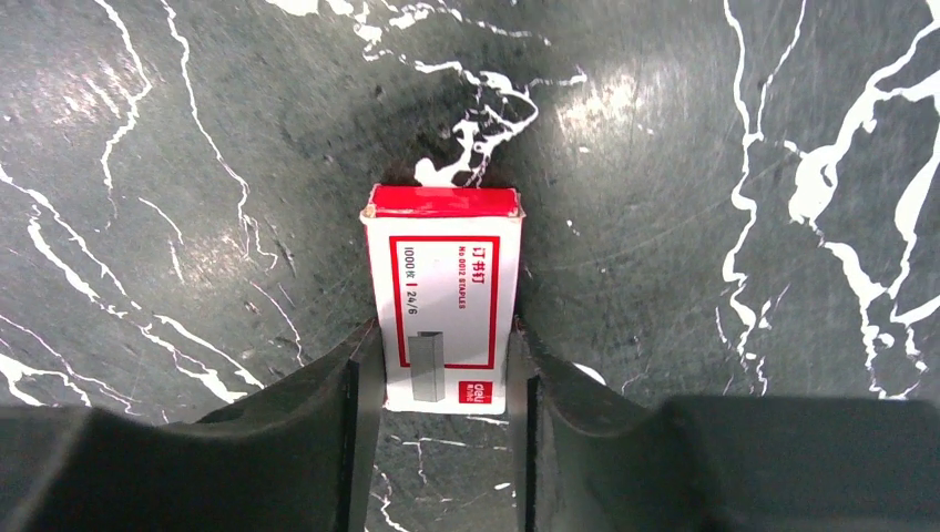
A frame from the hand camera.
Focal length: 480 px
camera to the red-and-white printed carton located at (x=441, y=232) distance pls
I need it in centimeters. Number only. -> 11.5
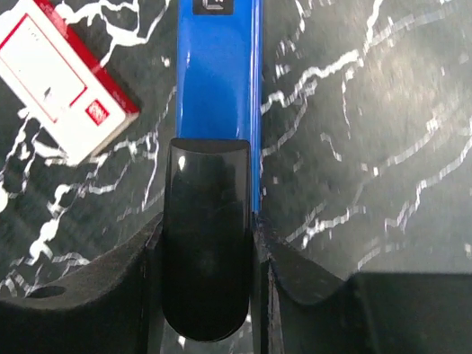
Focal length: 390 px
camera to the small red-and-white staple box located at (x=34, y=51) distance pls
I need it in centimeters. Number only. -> 17.3
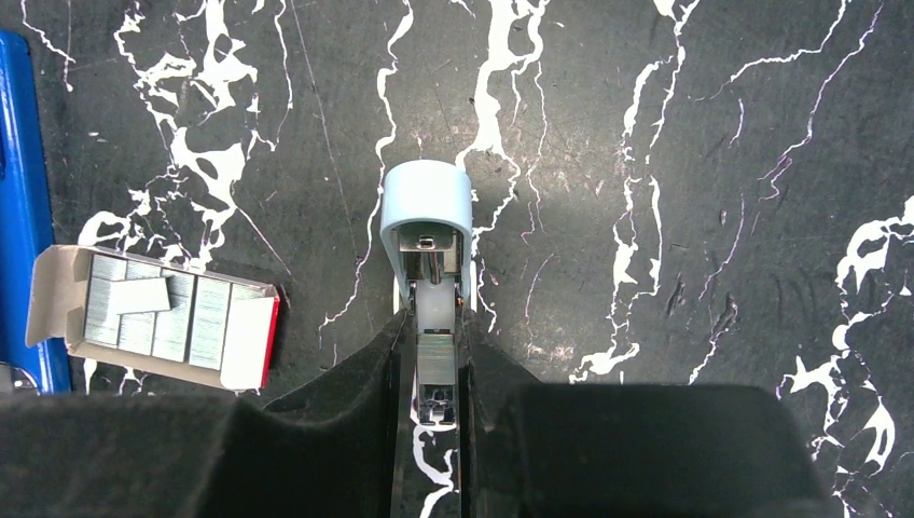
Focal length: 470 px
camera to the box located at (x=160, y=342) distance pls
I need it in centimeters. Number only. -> 17.5
